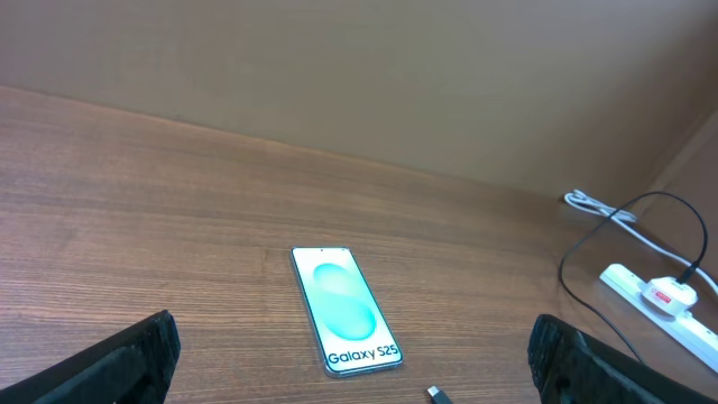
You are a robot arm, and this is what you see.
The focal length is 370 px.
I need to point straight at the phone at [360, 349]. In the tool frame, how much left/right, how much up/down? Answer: right: 0.2 cm; down: 17.0 cm
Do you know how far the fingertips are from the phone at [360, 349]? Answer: 22.4 cm
